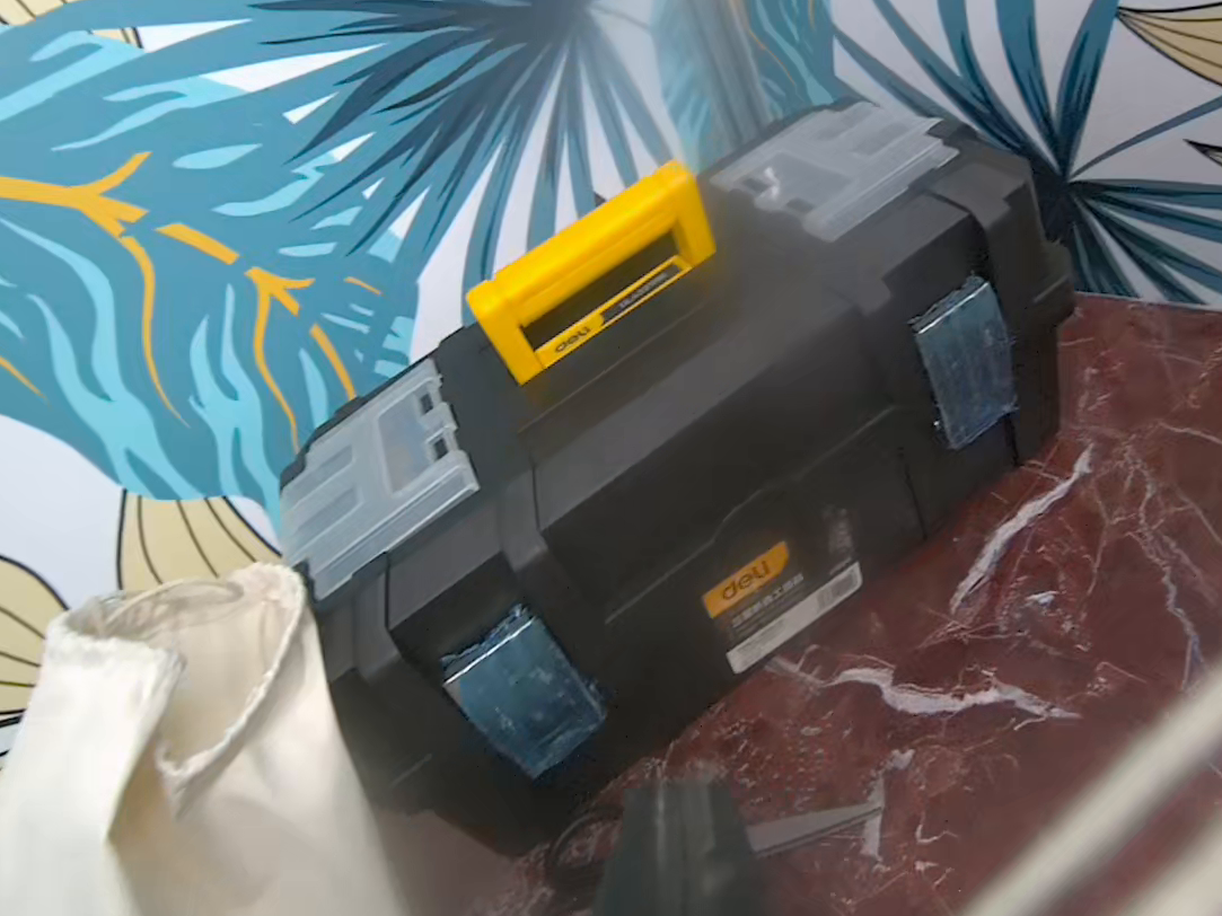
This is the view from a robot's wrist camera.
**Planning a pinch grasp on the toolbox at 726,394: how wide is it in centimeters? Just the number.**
23.9

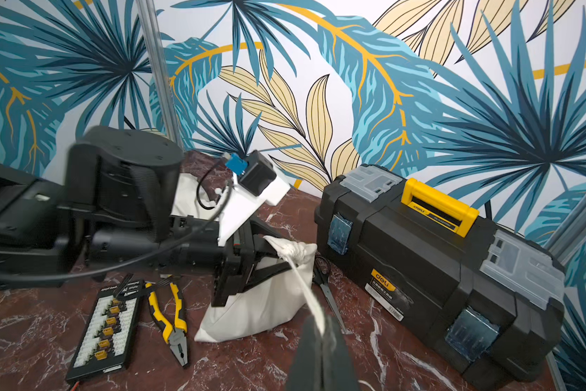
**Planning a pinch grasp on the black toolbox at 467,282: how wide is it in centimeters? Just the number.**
24.6

